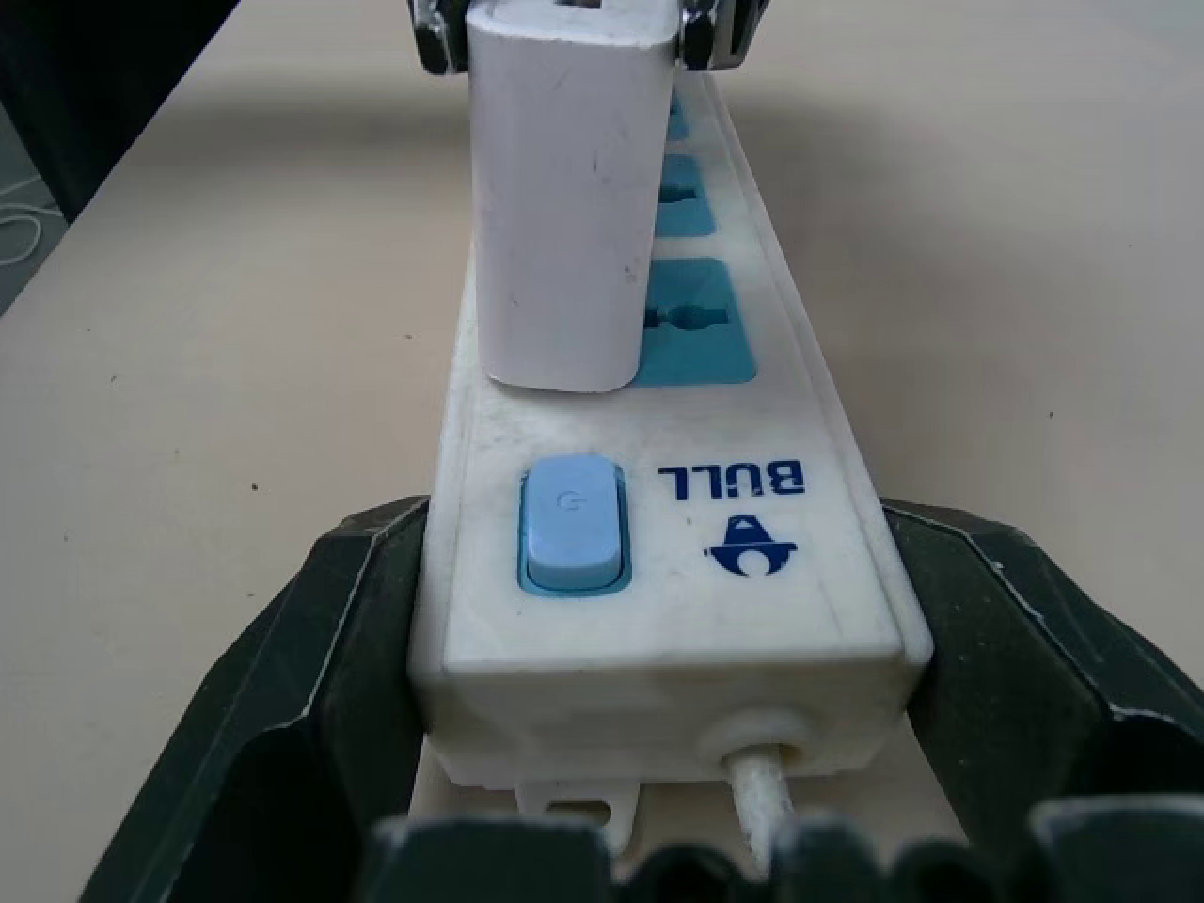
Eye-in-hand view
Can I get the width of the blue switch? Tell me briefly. 0.5 inches wide.
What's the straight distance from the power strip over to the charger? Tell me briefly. Best guess: 1.9 inches.
